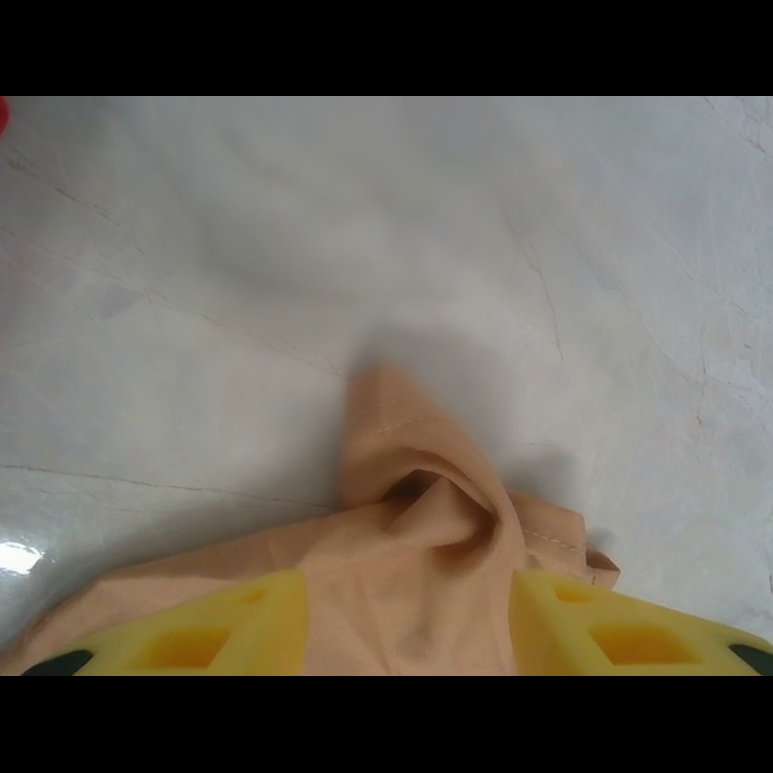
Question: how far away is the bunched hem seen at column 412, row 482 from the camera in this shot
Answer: 143 mm

